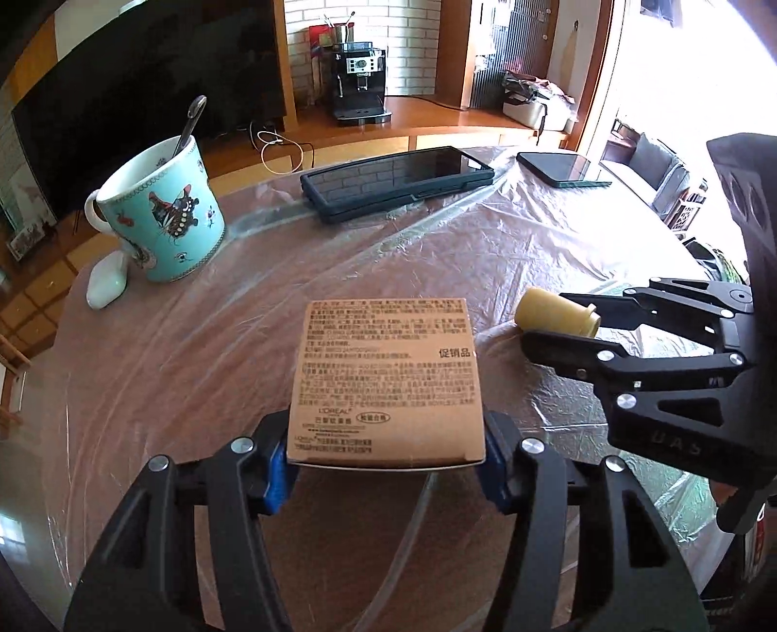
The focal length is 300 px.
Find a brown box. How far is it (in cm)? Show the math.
Pixel: (387, 387)
Edge pixels: (294, 385), (479, 383)
Span in the image = √((479 - 294)² + (385 - 383)²) = 185 px
Actual span ≈ 5.6 cm
Depth = focal length · actual span / span in the image = 300 · 5.6 / 185 = 9.1 cm
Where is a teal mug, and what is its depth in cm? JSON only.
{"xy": [158, 202], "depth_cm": 13.2}
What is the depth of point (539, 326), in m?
0.137
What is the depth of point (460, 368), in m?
0.088
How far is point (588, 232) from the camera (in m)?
0.217
